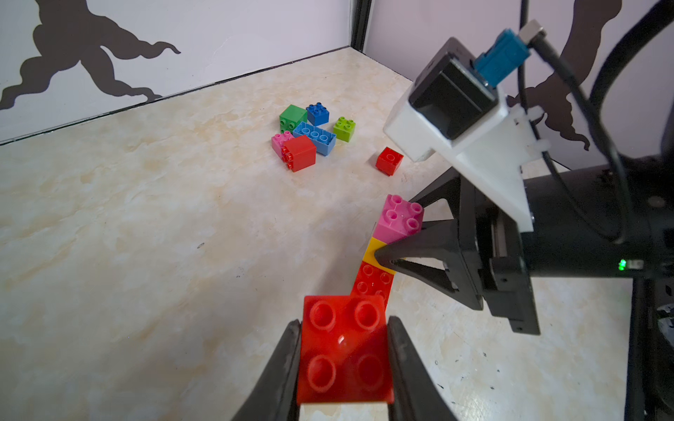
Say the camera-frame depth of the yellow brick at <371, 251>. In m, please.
0.200 m
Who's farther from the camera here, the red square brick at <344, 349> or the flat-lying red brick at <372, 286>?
The flat-lying red brick
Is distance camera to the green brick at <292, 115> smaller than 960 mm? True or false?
True
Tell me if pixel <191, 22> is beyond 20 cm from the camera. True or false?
True
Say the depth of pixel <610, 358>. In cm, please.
25.8 cm
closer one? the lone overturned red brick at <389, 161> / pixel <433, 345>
Pixel <433, 345>
